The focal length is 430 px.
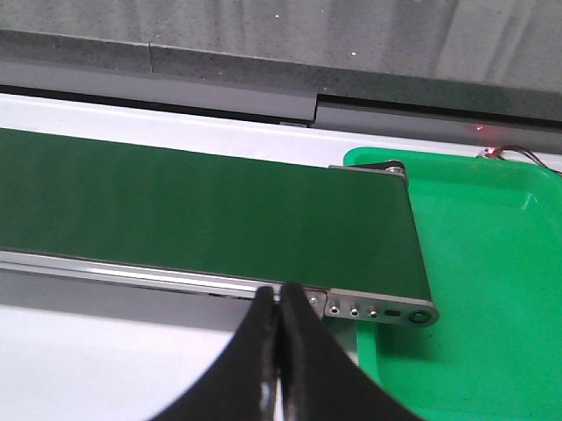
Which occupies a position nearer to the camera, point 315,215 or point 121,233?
point 121,233

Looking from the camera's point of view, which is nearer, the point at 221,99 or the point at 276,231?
the point at 276,231

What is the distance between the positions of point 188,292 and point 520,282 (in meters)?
0.316

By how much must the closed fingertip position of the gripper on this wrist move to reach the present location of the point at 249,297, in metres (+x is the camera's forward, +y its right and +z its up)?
(0.206, -0.024, -0.041)

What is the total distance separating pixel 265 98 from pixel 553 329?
408 millimetres

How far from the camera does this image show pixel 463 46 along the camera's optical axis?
62.7 centimetres

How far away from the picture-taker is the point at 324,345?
83 millimetres

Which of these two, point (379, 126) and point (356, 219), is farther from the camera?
point (379, 126)

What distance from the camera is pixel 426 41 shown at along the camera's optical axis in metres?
0.630

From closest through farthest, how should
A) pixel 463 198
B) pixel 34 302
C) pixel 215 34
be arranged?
1. pixel 34 302
2. pixel 463 198
3. pixel 215 34

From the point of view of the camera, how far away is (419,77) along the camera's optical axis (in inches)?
21.12

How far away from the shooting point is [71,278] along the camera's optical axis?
33.1cm

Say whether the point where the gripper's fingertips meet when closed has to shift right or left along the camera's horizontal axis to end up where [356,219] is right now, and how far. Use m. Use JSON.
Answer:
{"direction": "right", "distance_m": 0.065}

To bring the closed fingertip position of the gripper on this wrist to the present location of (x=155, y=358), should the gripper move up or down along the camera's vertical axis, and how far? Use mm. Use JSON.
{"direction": "down", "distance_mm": 89}

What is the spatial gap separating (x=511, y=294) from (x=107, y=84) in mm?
536

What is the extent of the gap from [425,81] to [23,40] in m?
0.507

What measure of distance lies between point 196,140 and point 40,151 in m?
0.196

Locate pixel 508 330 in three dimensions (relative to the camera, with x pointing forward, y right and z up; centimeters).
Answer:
(37.7, 20.0, -11.2)

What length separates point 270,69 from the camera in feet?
1.778

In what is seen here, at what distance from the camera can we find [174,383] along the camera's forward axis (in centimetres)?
32.0

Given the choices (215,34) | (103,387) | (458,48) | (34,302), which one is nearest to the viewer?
(103,387)

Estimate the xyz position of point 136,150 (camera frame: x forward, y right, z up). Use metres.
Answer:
(0.419, -0.137, 0.048)

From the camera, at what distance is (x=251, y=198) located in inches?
15.02

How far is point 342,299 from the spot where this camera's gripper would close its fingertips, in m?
0.203

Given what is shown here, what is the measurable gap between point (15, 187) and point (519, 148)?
0.595 m

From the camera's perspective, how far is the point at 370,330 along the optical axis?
1.094 ft

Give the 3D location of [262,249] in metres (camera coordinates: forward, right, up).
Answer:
(0.337, -0.012, -0.038)
